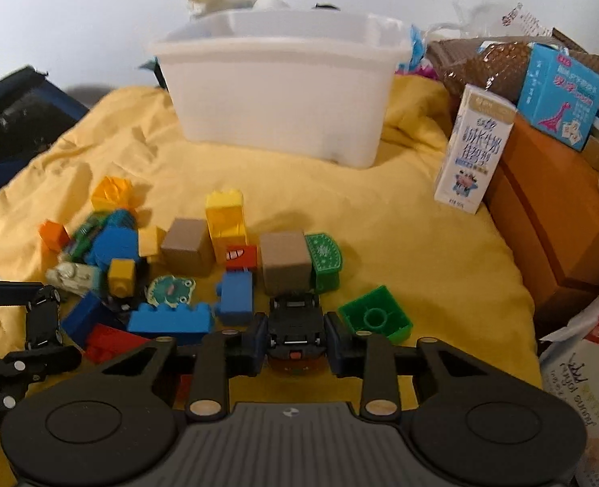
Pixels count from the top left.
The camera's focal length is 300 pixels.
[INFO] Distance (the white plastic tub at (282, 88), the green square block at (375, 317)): 21.6 cm
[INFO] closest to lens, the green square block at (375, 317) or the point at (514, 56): the green square block at (375, 317)
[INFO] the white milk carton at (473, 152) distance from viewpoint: 23.3 cm
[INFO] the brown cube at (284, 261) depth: 17.8 cm
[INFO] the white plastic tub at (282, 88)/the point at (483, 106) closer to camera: the point at (483, 106)
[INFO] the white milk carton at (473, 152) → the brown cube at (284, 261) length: 20.2 cm
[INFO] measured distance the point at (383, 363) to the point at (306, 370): 8.6 cm
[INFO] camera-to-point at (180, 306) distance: 15.8 cm
